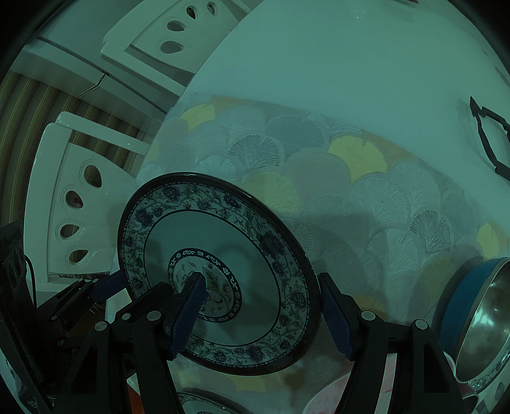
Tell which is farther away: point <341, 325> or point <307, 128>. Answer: point <307, 128>
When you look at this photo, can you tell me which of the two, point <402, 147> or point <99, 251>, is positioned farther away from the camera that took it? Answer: point <99, 251>
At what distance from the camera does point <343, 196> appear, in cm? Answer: 15.9 cm
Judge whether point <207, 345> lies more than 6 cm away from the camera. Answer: yes
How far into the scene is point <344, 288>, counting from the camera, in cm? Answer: 15.2 cm
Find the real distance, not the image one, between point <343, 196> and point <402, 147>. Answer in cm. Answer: 8.4 cm
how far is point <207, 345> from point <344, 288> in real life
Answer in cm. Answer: 12.5 cm
